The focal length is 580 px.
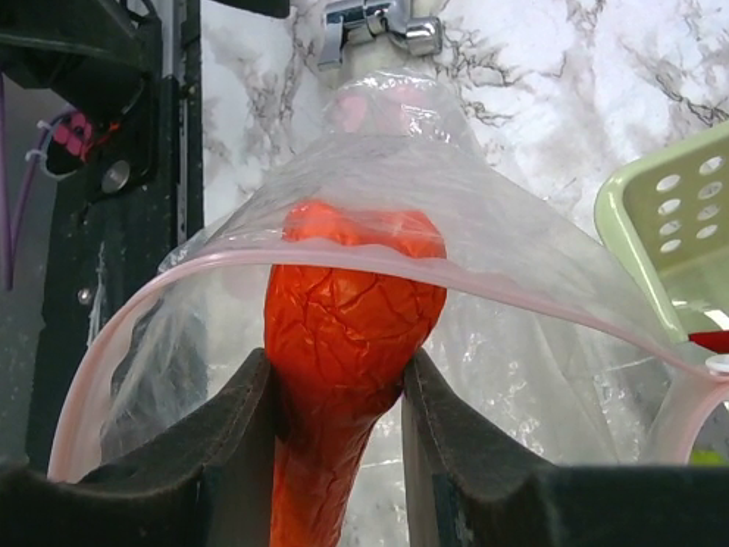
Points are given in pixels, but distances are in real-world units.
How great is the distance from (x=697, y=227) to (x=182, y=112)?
15.65 inches

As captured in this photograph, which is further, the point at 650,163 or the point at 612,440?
the point at 612,440

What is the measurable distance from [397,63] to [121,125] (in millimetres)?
250

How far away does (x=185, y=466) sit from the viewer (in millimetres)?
73

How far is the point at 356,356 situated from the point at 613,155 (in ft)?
0.761

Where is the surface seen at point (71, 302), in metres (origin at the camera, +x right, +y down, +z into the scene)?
(-0.222, 0.022, 0.435)

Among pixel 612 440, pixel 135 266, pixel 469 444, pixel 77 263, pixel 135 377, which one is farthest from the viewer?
pixel 77 263

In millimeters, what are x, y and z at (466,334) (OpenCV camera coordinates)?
(51, 31, 289)

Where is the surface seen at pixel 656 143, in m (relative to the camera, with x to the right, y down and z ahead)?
(0.145, -0.065, 0.286)

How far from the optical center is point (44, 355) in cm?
42.4

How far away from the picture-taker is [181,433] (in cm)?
8.9

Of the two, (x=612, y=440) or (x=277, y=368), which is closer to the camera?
(x=277, y=368)

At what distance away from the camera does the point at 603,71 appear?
316 mm

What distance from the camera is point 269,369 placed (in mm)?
123

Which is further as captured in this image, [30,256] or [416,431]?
[30,256]

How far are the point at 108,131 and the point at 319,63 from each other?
21.4cm

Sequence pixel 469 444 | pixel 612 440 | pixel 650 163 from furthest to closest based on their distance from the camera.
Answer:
pixel 612 440
pixel 650 163
pixel 469 444

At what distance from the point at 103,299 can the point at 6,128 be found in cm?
29.3

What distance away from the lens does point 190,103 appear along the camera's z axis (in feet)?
1.572

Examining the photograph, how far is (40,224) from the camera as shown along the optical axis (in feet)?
1.629

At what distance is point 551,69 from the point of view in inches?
13.05

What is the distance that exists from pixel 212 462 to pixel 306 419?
2.1cm

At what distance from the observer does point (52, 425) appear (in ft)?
1.285
